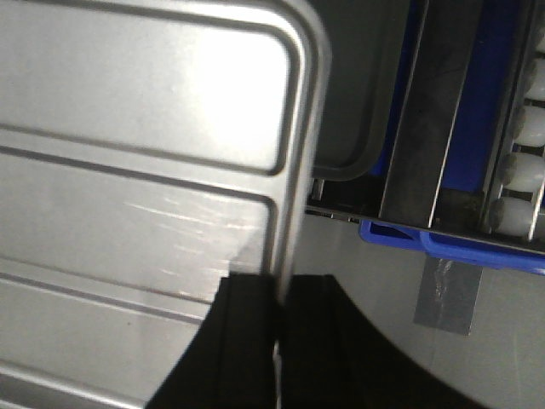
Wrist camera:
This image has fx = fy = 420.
- Depth to the spot at (x=114, y=394), please. No need to be exact.
- The spot at (x=114, y=394) sits about 15 cm away.
- Depth to the spot at (x=54, y=257), please. No need to be exact.
- The spot at (x=54, y=257) sits about 14 cm away.
- Depth to the spot at (x=55, y=141), please. No need to be exact.
- The spot at (x=55, y=141) sits about 13 cm away.
- Depth to the spot at (x=18, y=223), please. No need to be exact.
- The spot at (x=18, y=223) sits about 14 cm away.
- Depth to the spot at (x=294, y=106), please. No need to be exact.
- The spot at (x=294, y=106) sits about 12 cm away.
- Depth to the spot at (x=235, y=147), please. No need to be exact.
- The spot at (x=235, y=147) sits about 12 cm away.
- Compute the norm of the vector from the spot at (x=55, y=141) to the spot at (x=114, y=394). No need to be exact.
- I'd say 9 cm.
